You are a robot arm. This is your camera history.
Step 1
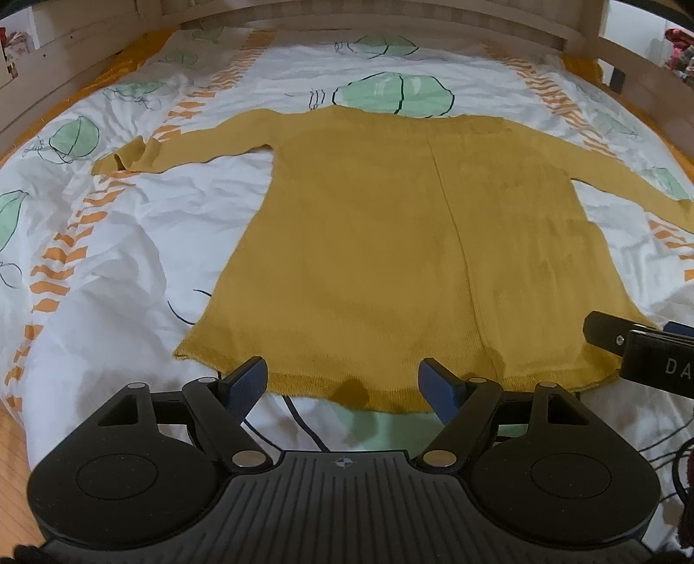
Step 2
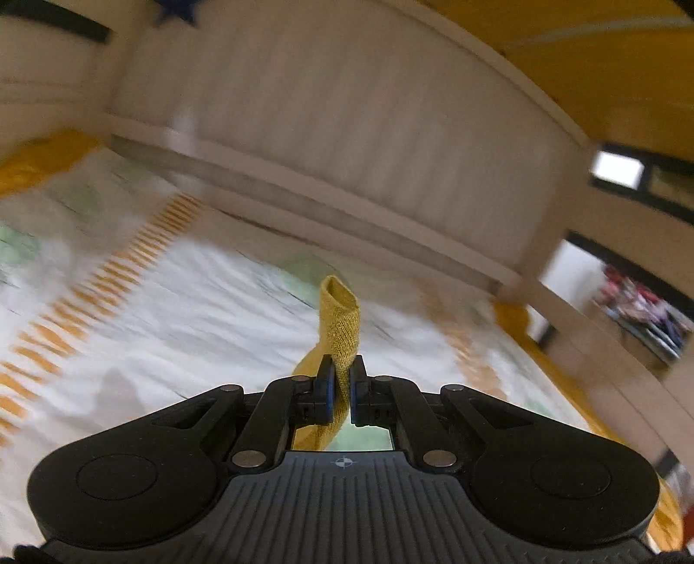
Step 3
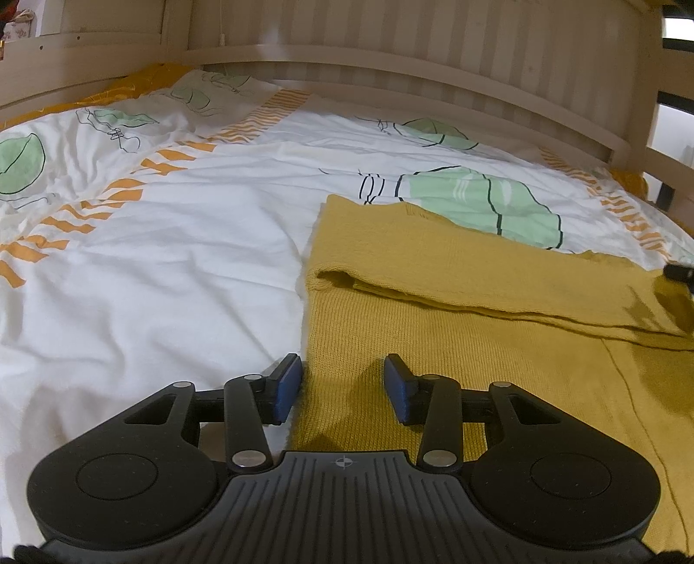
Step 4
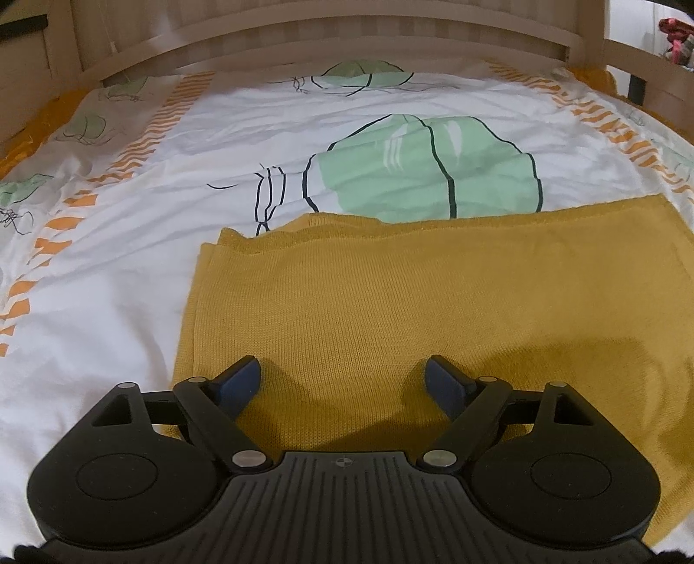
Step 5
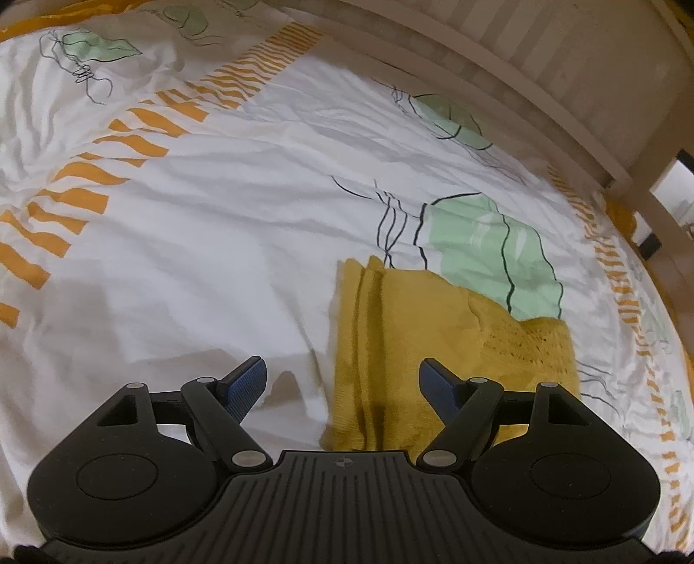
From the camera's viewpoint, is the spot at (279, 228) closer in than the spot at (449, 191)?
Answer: yes
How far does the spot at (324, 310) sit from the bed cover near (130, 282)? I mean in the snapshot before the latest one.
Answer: The distance from the bed cover near (130, 282) to the spot at (324, 310) is 5.6 in.
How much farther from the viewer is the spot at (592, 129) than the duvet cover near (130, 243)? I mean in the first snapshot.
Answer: The additional distance from the camera to the spot at (592, 129), beyond the duvet cover near (130, 243), is 8.7 in.
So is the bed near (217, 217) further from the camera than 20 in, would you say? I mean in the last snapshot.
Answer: no
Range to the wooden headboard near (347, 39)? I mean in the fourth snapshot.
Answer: The camera sees the wooden headboard near (347, 39) at a depth of 30.6 in.
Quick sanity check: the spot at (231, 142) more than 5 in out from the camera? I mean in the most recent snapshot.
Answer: yes
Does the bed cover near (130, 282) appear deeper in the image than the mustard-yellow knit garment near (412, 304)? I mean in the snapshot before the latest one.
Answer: yes
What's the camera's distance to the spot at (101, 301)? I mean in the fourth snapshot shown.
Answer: The distance between the lens and the spot at (101, 301) is 7.1 in.
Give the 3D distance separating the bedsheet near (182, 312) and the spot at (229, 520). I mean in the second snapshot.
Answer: In the real scene, the bedsheet near (182, 312) and the spot at (229, 520) are separated by 22.7 in, point to point.
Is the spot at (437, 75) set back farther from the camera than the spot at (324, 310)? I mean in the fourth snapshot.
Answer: yes
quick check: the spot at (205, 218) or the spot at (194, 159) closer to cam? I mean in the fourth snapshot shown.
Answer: Between the spot at (205, 218) and the spot at (194, 159), the one more in the foreground is the spot at (205, 218).
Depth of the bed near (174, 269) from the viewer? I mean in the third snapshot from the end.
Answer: In camera coordinates, the bed near (174, 269) has a depth of 7.1 in.
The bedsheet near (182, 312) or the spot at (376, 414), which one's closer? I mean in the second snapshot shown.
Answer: For the spot at (376, 414) versus the bedsheet near (182, 312), closer to the camera is the spot at (376, 414).
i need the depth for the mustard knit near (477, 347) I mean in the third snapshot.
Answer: The mustard knit near (477, 347) has a depth from the camera of 6.3 in.
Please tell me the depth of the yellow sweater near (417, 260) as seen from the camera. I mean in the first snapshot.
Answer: The picture puts the yellow sweater near (417, 260) at a depth of 10.7 in.
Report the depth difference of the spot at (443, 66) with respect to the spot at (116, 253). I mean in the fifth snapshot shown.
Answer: Subtracting the depth of the spot at (116, 253) from that of the spot at (443, 66) gives 25.9 in.
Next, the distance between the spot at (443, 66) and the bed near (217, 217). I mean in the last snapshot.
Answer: The spot at (443, 66) and the bed near (217, 217) sit about 39.5 in from each other.
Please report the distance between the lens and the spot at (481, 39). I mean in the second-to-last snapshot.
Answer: Judging by eye, the spot at (481, 39) is 31.1 in from the camera.
